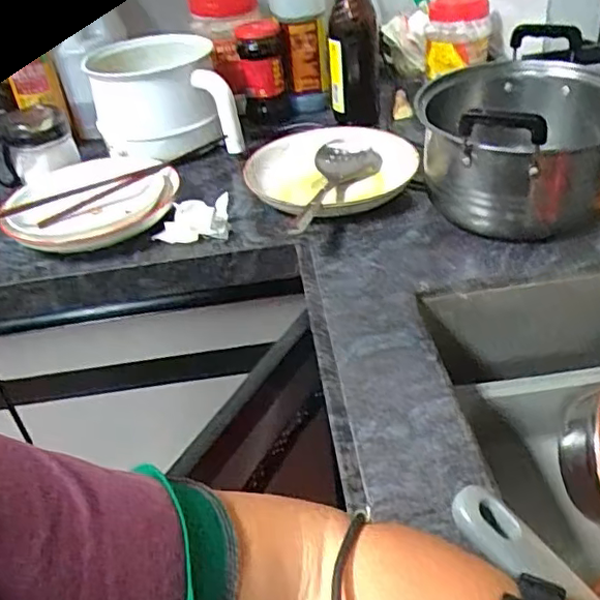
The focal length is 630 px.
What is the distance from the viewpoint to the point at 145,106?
84.3 cm

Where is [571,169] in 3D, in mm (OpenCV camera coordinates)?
(257, -124, 599)

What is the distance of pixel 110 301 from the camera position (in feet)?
2.32

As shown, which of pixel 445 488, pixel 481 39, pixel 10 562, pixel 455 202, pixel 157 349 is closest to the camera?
pixel 10 562

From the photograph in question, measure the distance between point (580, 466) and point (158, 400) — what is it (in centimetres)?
51.2

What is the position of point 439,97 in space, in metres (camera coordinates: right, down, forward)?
(0.153, -0.223, 0.697)

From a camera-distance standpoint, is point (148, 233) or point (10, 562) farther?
point (148, 233)

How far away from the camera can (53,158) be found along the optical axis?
0.81 metres

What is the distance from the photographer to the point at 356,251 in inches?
26.04

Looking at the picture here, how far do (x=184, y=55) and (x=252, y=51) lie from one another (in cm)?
12.1

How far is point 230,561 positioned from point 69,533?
3.06 inches

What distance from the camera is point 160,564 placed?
0.26m

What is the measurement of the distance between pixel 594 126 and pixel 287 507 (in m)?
0.58

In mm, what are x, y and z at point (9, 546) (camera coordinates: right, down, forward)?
(-102, 87, 222)

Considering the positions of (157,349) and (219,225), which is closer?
(219,225)

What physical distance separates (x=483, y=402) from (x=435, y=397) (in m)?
0.12

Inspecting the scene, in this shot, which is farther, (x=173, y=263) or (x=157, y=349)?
(x=157, y=349)

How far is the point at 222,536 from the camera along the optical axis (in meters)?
0.29

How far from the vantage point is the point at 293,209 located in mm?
709

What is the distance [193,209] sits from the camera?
69.4 centimetres

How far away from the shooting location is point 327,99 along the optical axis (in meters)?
0.98

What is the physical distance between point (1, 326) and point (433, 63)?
0.73 meters

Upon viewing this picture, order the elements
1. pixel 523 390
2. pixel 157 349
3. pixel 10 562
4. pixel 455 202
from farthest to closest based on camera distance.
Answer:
pixel 157 349 > pixel 455 202 > pixel 523 390 > pixel 10 562
